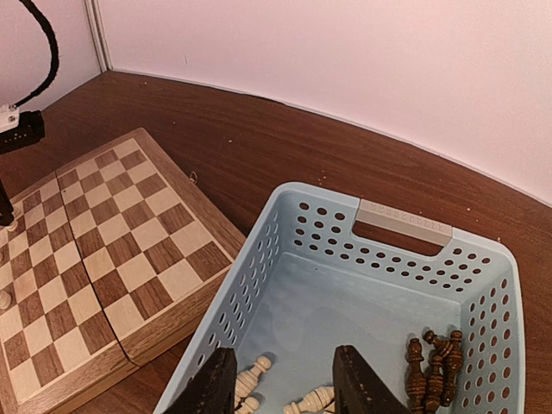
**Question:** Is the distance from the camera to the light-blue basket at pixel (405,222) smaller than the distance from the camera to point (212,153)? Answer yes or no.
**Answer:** yes

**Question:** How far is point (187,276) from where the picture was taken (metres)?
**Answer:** Depth: 0.234 metres.

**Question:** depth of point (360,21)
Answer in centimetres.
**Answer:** The depth is 35.7 centimetres.

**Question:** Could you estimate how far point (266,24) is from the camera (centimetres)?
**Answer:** Around 42.3 centimetres.

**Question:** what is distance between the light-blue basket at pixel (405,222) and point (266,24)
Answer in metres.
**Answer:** roughly 0.398 metres

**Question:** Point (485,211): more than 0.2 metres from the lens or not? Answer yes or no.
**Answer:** yes

